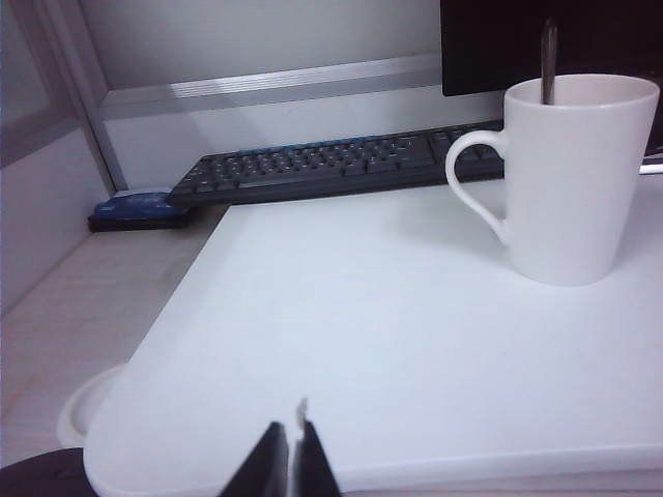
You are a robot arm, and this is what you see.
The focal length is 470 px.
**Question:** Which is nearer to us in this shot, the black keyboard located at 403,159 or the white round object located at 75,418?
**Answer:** The nearer one is the white round object.

